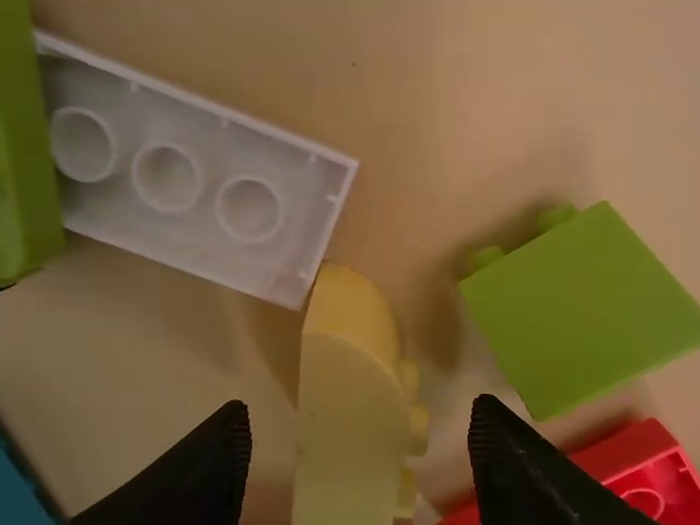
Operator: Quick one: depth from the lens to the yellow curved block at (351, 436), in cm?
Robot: The depth is 7.5 cm.
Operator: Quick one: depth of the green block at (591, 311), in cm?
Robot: The depth is 7.7 cm.
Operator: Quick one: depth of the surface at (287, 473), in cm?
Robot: The depth is 12.0 cm.
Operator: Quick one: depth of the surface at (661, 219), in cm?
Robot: The depth is 9.3 cm.
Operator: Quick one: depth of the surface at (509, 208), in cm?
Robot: The depth is 9.3 cm.
